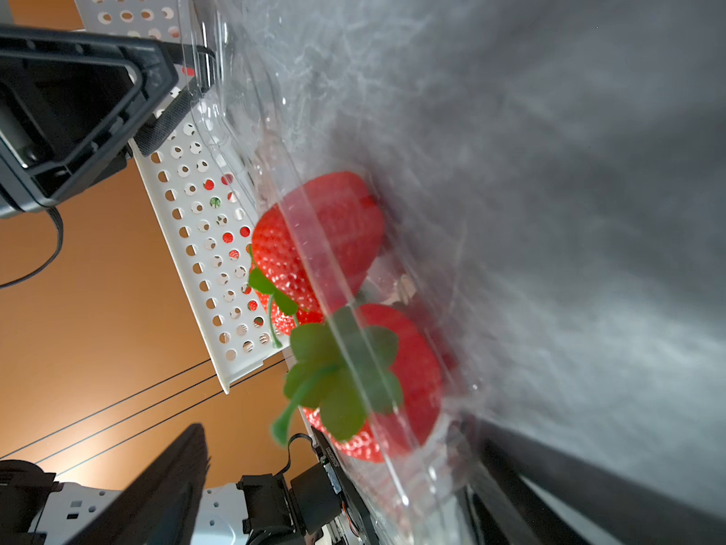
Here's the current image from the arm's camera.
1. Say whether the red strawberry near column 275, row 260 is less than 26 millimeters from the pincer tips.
Nope
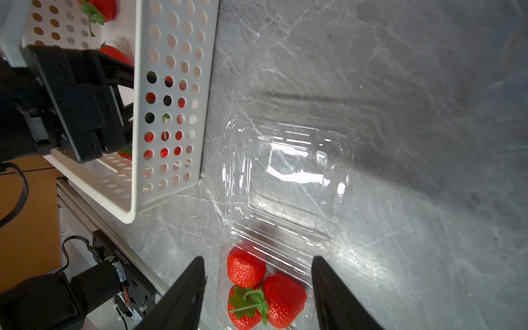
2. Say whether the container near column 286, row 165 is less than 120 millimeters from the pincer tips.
Yep
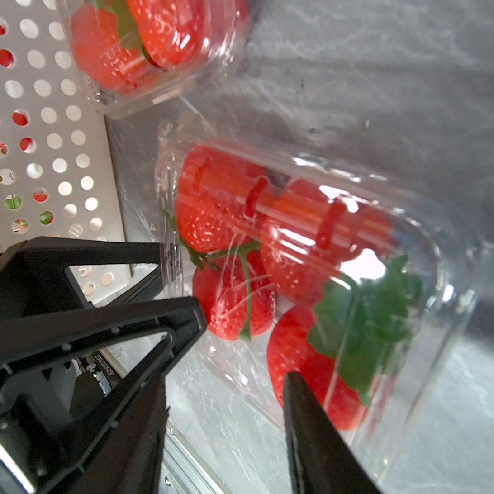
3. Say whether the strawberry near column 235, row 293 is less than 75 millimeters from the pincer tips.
Yep
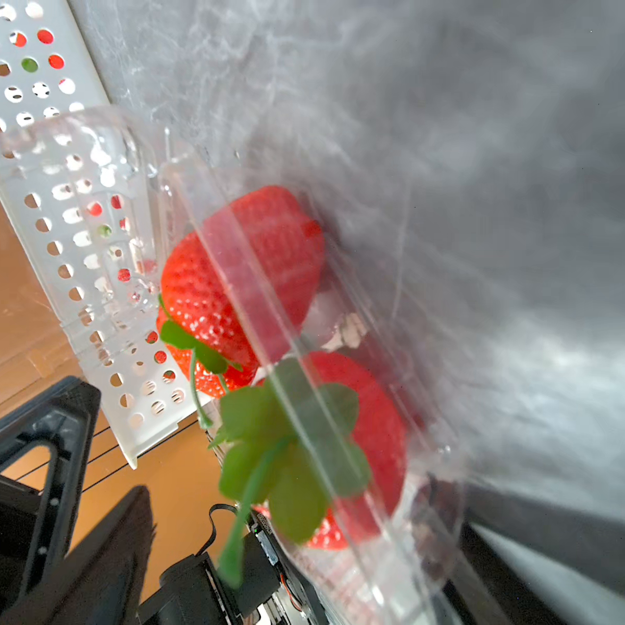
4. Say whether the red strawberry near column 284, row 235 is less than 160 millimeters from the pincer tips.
Yep
